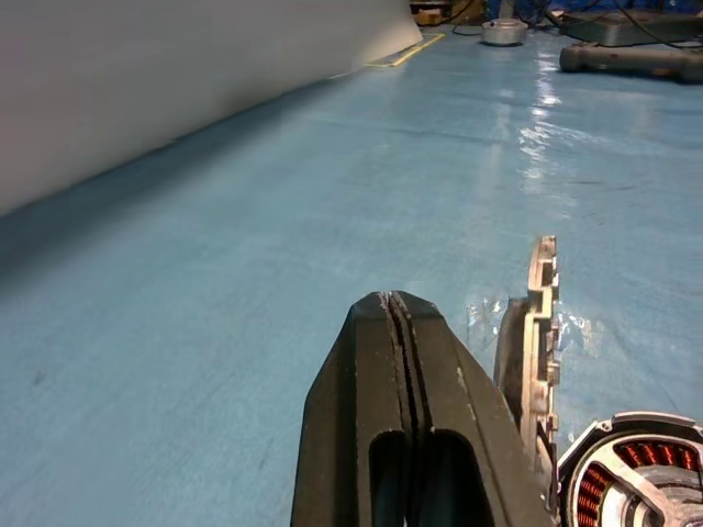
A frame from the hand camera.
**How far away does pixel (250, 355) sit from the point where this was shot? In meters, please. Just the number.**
0.241

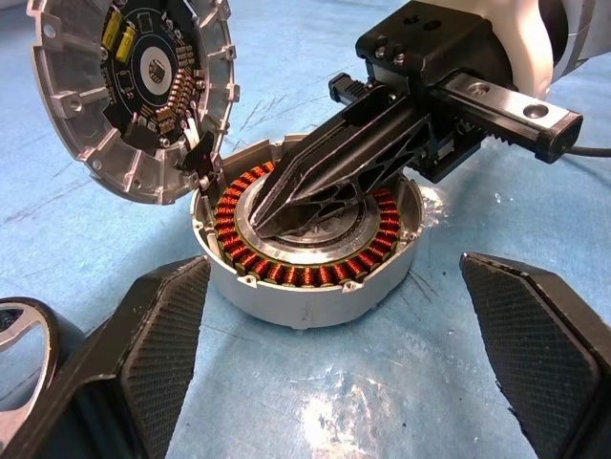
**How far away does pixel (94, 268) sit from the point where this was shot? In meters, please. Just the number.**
0.172

